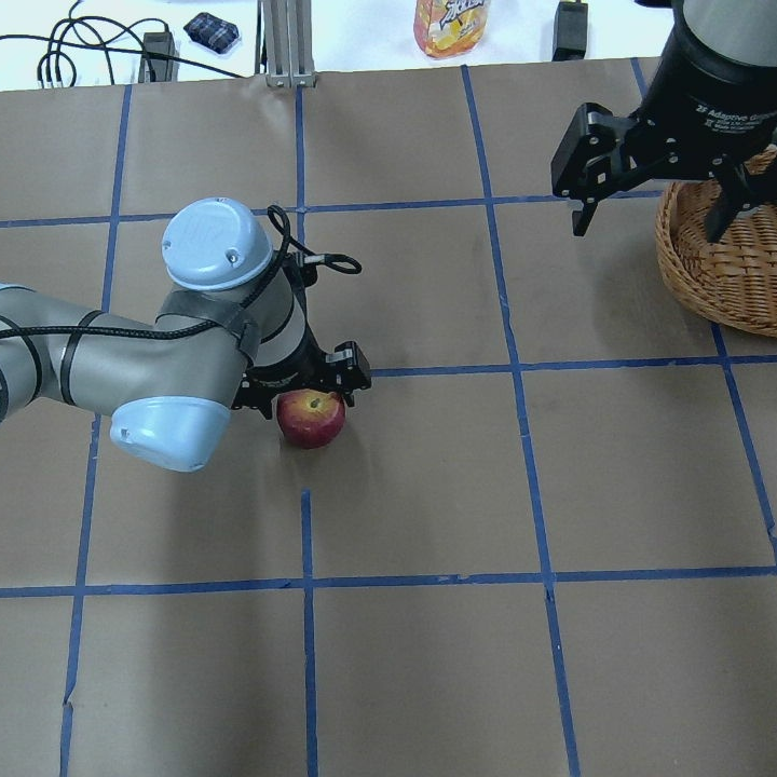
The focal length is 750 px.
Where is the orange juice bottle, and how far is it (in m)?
(444, 29), 1.138 m
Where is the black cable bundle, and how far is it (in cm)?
(149, 39), 120.9 cm
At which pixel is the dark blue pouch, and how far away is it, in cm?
(218, 35), 120.4 cm
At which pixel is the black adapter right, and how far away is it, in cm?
(570, 21), 116.7 cm
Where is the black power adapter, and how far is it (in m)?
(160, 57), 1.184 m
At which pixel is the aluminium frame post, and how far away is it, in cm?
(287, 24), 97.2 cm
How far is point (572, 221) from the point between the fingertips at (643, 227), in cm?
5.4
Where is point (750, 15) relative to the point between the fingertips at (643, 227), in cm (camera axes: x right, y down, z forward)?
-3.9, -6.0, -19.0
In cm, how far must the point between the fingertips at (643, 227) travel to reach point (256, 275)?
28.4
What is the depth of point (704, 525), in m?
0.79
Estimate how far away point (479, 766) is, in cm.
70.5
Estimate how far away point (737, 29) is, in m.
0.37
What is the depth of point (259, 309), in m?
0.56
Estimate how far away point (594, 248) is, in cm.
93.6
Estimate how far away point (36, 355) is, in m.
0.53
